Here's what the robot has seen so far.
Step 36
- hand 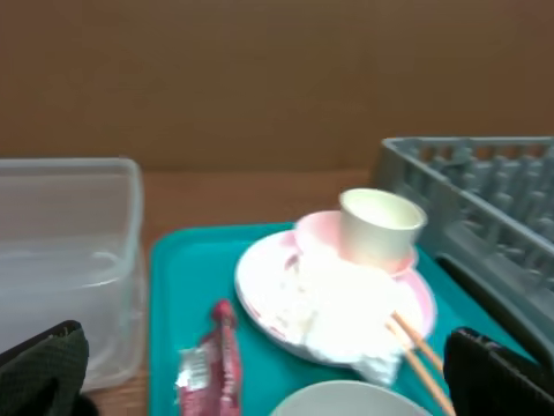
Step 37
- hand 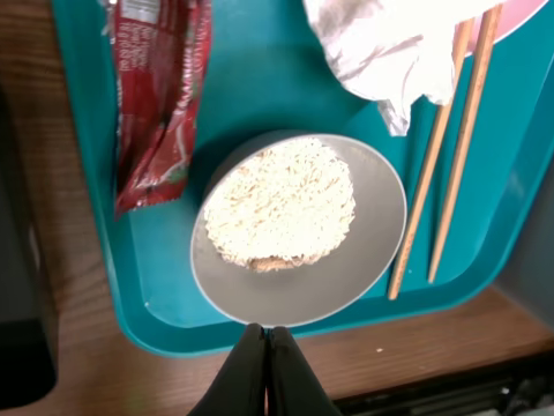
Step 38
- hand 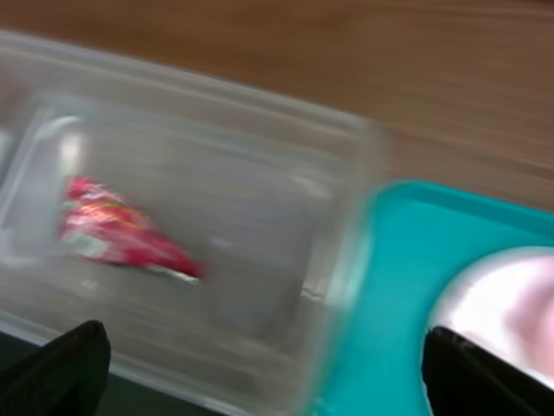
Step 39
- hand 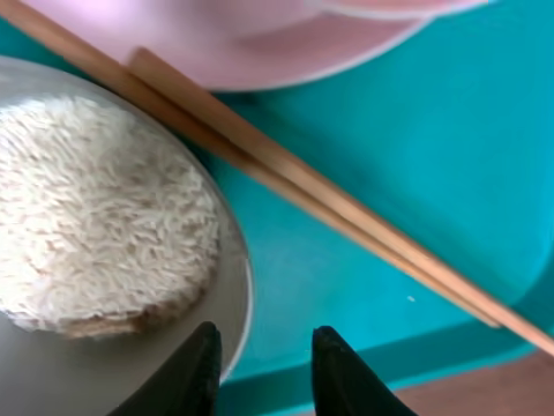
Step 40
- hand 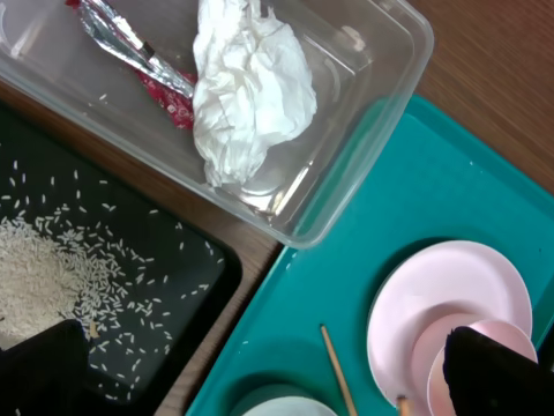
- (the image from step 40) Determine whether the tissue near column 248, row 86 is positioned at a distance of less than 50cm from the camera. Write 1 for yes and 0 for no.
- 1
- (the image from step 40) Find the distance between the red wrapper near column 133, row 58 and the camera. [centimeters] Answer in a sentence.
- It's 27.9cm away.
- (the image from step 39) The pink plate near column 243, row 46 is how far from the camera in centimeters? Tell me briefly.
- 11.3cm or so.
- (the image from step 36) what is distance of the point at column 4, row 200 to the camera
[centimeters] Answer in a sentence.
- The depth is 34.7cm.
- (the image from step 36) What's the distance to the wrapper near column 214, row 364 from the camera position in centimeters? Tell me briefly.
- Close to 26.9cm.
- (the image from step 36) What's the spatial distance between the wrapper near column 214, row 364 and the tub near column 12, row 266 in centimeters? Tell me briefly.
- Best guess: 24.3cm.
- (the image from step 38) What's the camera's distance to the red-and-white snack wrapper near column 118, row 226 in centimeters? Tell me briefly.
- About 30.3cm.
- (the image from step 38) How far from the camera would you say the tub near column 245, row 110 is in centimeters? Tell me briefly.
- 25.2cm, roughly.
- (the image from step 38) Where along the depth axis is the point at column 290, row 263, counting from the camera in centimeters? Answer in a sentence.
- The depth is 31.3cm.
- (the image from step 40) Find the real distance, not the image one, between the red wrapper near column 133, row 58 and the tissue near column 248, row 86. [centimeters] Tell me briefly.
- Approximately 8.9cm.
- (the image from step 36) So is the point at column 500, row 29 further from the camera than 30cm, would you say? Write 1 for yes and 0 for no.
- 1
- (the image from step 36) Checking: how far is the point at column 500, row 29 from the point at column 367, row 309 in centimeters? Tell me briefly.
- 59.0cm or so.
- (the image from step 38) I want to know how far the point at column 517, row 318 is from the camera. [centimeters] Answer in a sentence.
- I'd say 28.6cm.
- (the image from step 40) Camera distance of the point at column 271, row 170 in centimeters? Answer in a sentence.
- That's 34.6cm.
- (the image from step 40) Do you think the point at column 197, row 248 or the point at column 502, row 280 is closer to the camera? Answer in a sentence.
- The point at column 197, row 248 is in front.
